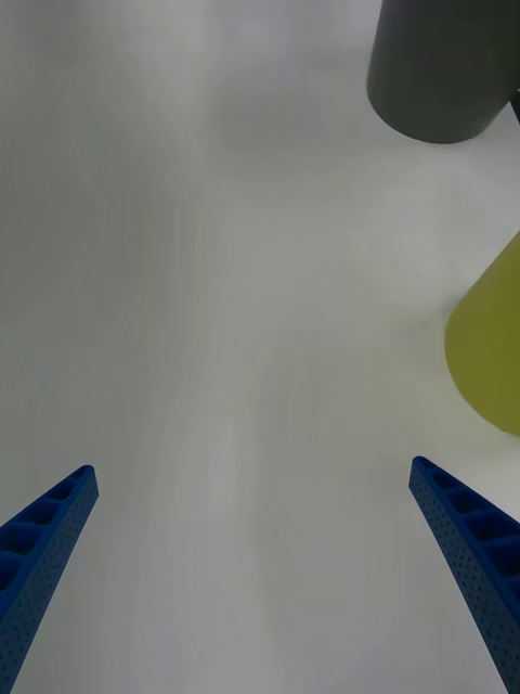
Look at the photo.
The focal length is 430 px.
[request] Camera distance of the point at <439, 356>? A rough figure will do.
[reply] 39 cm
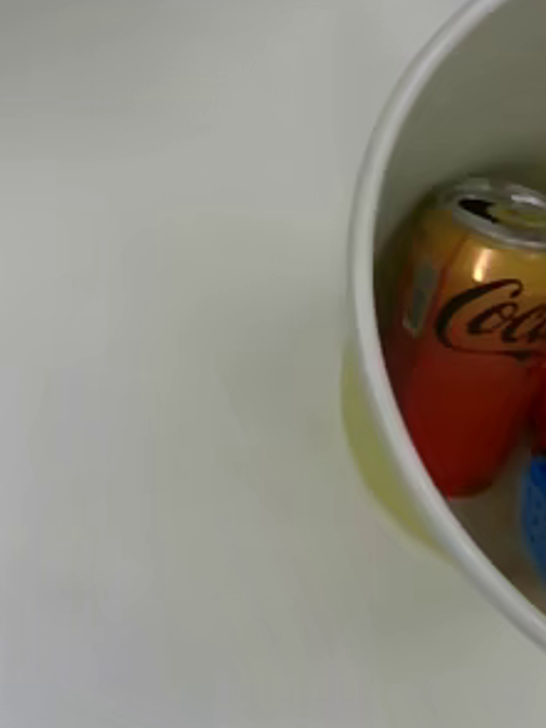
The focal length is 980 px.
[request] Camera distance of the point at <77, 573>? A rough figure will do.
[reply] 45 cm
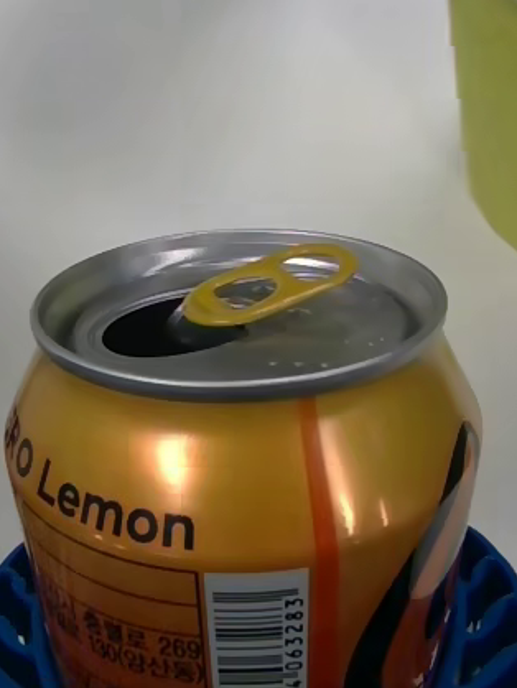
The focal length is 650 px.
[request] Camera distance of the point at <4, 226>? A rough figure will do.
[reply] 46 cm
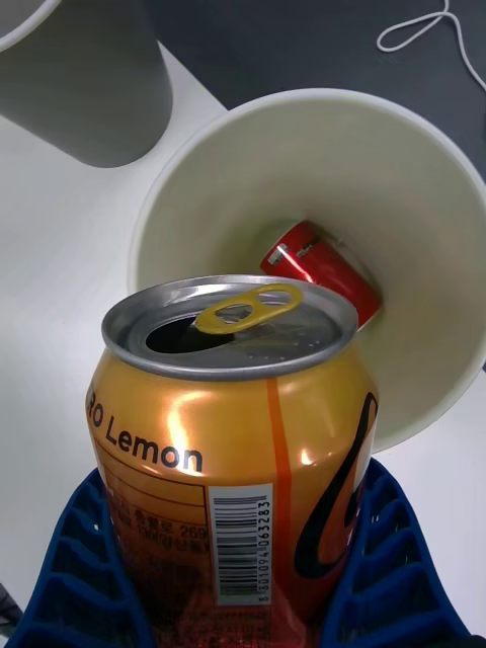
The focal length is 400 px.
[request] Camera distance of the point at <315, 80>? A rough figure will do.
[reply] 116 cm
